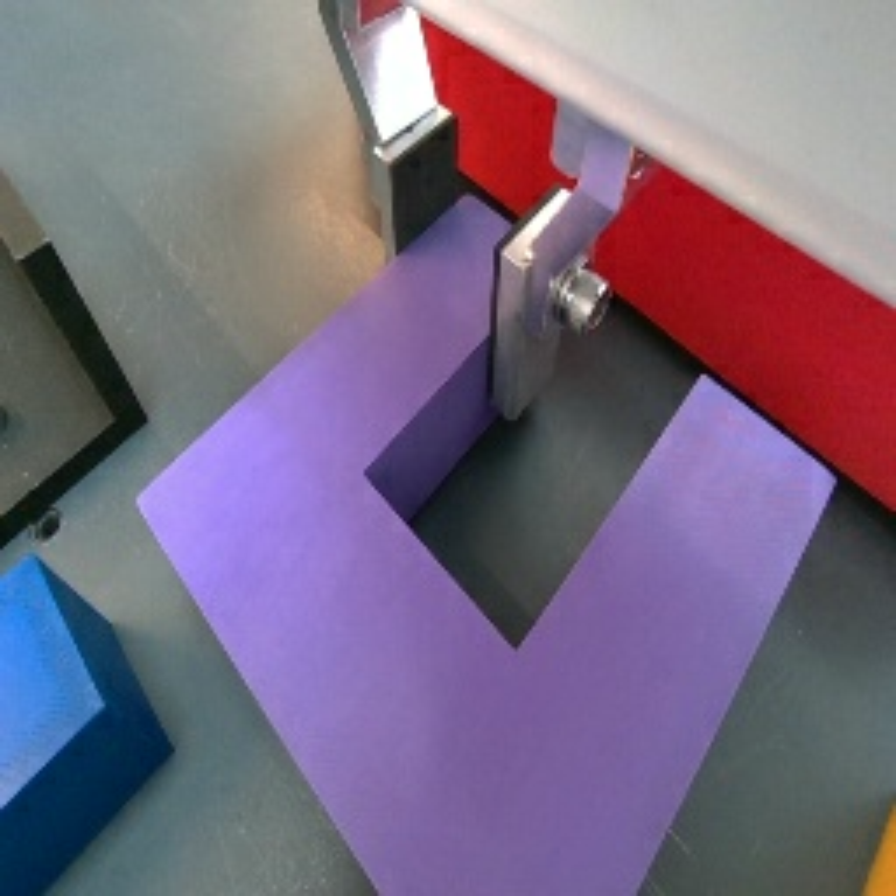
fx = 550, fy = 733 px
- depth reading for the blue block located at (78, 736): 90 millimetres
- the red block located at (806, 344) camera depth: 132 millimetres
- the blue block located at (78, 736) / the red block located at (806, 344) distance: 165 millimetres
